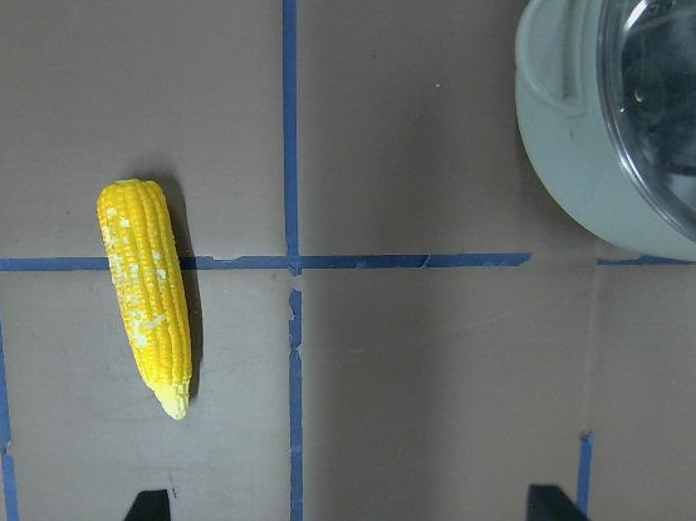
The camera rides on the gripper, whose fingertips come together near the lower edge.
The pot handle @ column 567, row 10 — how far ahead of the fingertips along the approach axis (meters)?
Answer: 0.199
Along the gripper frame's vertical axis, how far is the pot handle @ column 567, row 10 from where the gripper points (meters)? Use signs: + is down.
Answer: -0.202
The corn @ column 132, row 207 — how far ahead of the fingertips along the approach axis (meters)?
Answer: 0.252
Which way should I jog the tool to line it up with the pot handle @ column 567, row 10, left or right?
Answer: right
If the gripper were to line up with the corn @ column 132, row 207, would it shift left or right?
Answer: left
